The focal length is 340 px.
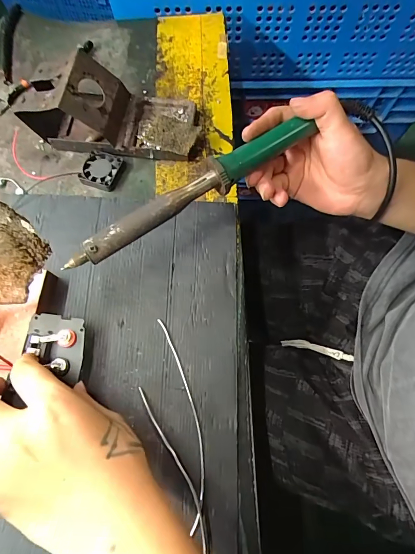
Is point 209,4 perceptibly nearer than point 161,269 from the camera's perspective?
No

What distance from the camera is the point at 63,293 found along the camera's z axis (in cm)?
33.9

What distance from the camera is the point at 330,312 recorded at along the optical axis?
0.450 meters

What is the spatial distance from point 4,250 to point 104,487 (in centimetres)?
18.8

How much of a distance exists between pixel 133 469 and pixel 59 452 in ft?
0.148

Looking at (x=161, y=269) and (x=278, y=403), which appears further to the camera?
(x=278, y=403)

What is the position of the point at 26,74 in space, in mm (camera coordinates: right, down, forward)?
(-229, -257, 430)

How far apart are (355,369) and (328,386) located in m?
0.049

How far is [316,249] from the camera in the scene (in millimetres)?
475

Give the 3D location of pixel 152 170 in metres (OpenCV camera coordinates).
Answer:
(-0.063, -0.122, 0.388)

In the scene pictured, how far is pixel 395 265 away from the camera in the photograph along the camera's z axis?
0.410m

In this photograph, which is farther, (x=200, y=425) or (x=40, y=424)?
(x=200, y=425)

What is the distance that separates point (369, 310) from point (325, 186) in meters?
0.165

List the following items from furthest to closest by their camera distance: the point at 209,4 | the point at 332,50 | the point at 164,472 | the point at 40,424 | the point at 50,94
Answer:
the point at 332,50 → the point at 209,4 → the point at 50,94 → the point at 164,472 → the point at 40,424

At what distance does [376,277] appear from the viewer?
1.330 feet

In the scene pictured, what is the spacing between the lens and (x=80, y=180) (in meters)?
0.377

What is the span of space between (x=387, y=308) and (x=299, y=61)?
431 mm

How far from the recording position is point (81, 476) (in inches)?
7.75

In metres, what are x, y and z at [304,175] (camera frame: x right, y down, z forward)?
(0.096, -0.100, 0.333)

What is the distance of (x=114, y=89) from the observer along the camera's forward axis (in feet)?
1.166

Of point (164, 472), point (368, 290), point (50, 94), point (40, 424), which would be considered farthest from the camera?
point (368, 290)

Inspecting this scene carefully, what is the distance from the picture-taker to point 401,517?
340 mm

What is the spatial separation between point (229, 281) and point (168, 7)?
425mm
